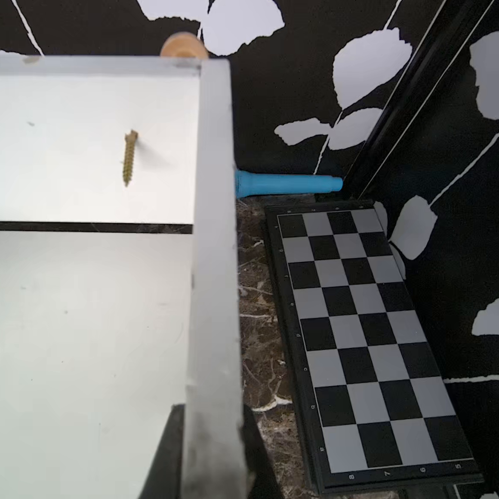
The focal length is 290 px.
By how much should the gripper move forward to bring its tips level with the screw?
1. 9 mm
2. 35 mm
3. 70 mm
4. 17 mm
3. 70 mm
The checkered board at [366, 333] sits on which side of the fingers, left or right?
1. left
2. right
2. right
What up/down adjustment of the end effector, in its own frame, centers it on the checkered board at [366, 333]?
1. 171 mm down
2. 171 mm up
1. 171 mm down
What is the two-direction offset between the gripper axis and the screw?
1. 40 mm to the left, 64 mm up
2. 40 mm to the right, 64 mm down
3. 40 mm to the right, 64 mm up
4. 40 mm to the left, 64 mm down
1. 40 mm to the left, 64 mm up
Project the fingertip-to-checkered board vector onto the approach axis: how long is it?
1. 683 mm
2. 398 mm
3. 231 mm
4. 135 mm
3. 231 mm
